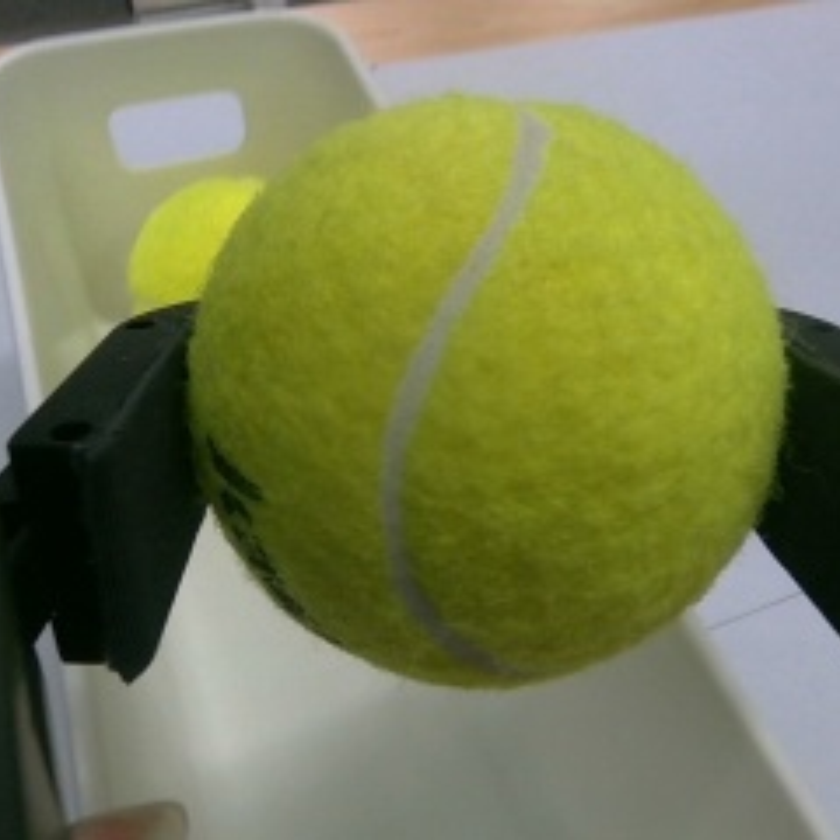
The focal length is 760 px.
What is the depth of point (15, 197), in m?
0.19
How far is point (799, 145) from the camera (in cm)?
35.9
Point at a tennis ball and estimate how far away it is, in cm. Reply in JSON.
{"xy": [488, 362], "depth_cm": 5.6}
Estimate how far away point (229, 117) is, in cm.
33.1
